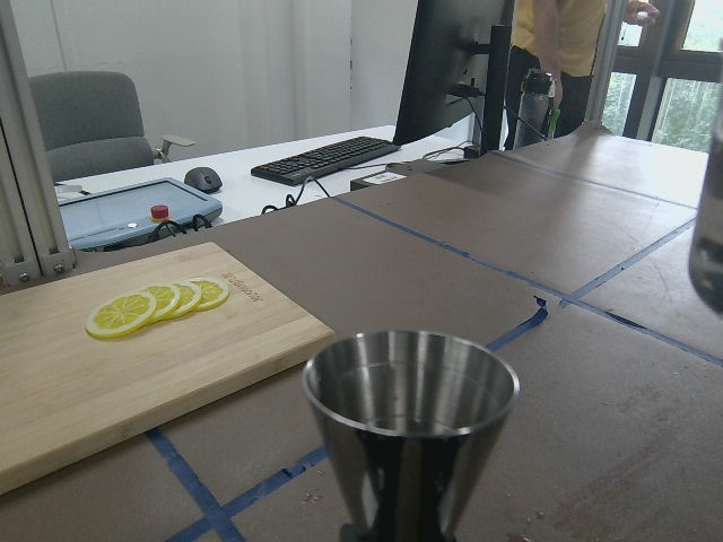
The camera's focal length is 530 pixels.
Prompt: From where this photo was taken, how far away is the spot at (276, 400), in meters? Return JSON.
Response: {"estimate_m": 0.39}

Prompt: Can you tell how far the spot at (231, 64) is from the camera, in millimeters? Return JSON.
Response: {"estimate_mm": 2642}

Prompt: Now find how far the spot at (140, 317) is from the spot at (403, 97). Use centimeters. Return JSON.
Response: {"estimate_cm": 65}

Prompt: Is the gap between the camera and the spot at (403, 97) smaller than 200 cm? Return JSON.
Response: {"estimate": true}

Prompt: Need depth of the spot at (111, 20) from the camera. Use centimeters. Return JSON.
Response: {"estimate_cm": 221}

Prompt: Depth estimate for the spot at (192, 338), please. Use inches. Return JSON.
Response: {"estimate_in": 17}

